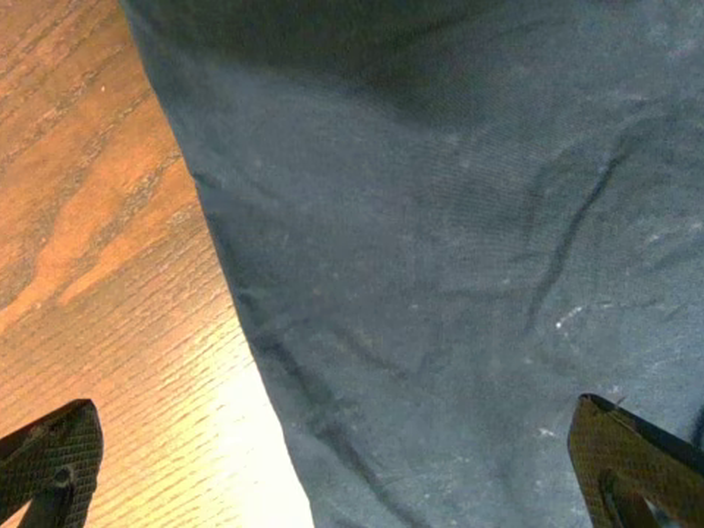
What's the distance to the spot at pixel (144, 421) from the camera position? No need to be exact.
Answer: 0.22 m.
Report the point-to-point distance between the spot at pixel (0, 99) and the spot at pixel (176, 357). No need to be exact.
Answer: 0.13 m.
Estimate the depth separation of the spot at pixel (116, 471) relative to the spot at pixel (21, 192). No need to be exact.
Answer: 0.04 m.
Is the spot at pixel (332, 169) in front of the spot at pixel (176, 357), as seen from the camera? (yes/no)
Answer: Yes.
